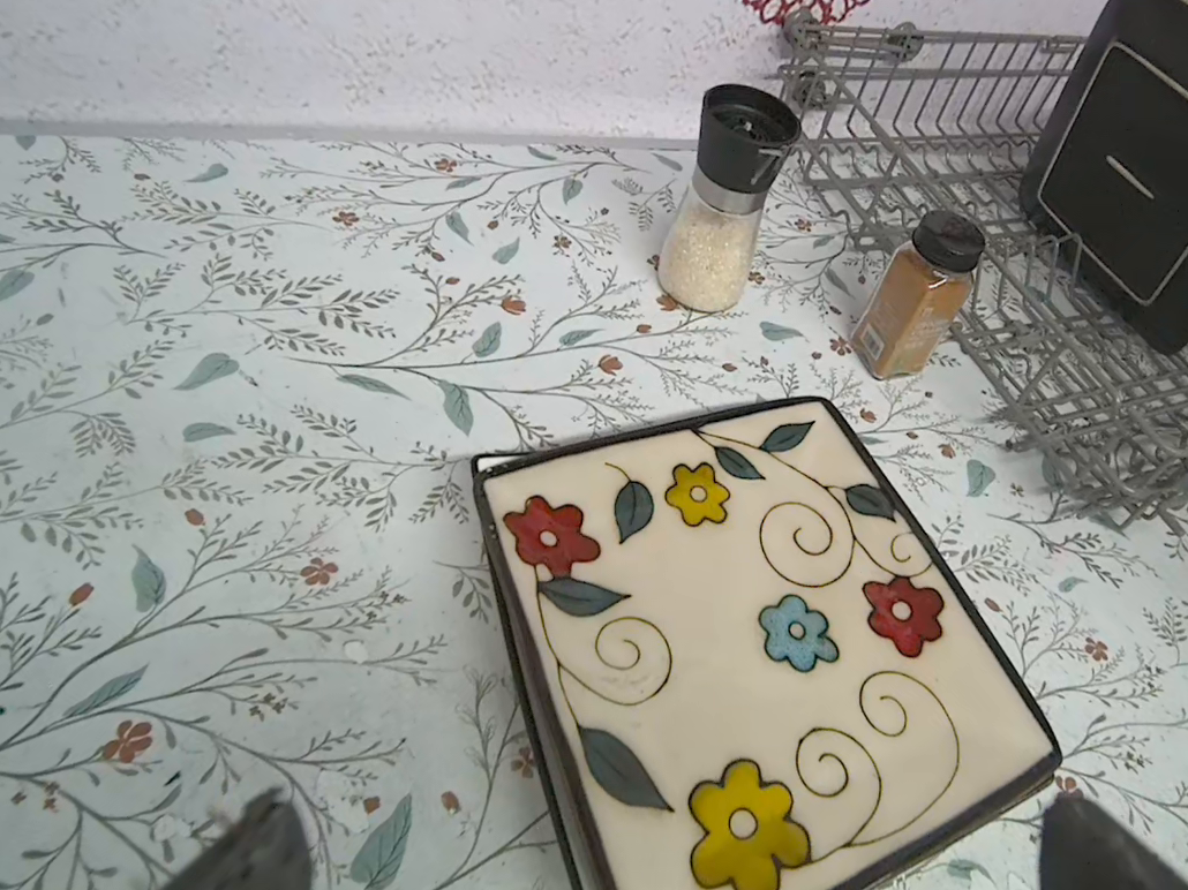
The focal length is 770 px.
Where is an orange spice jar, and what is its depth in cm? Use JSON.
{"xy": [923, 295], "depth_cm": 49.0}
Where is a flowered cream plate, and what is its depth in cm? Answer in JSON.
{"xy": [784, 713], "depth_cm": 33.6}
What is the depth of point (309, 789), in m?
0.308
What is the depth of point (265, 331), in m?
0.444
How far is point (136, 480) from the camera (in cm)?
36.9
